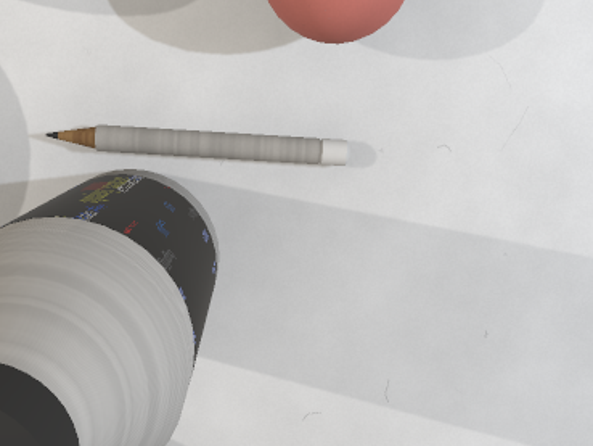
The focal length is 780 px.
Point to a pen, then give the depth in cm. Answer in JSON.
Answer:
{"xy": [209, 144], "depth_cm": 24.0}

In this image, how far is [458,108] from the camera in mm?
250

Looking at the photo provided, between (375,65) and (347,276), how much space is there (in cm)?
6.8

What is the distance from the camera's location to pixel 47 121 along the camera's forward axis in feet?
0.805

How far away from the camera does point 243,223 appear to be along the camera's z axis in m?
0.253

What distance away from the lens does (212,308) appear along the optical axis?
258 millimetres

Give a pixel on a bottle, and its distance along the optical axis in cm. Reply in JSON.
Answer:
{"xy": [34, 377], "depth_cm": 11.8}

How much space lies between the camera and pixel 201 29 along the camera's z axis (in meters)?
0.242

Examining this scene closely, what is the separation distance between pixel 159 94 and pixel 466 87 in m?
0.096

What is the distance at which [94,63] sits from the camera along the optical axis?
24.3cm

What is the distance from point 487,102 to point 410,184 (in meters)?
0.035

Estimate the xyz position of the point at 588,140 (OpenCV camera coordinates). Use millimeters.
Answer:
(93, -26, 253)

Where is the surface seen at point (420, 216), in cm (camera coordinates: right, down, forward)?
(4.0, -0.2, 25.5)

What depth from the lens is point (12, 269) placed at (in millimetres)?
135

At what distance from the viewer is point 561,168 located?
25.4cm
